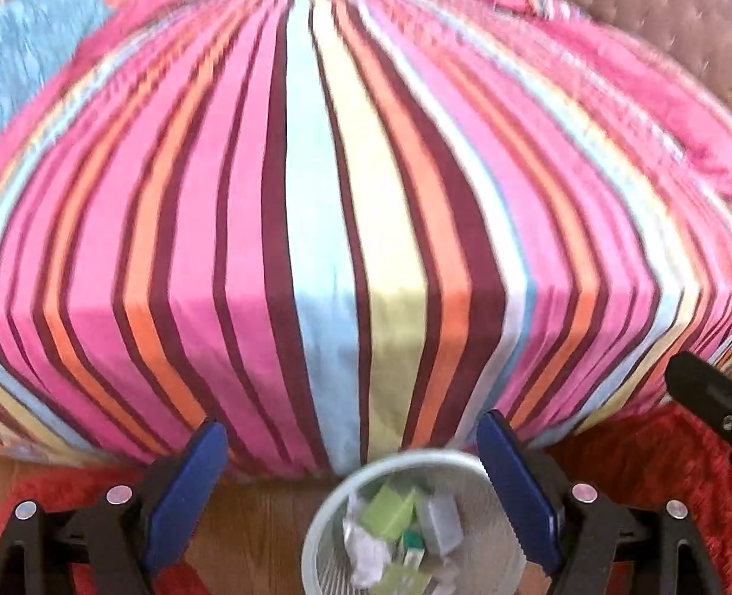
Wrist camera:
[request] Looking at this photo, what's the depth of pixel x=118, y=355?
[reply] About 0.175 m
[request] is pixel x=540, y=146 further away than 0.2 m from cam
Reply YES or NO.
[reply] YES
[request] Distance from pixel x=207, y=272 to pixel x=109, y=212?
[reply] About 0.094 m
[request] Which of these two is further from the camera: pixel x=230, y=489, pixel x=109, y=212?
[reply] Pixel x=230, y=489
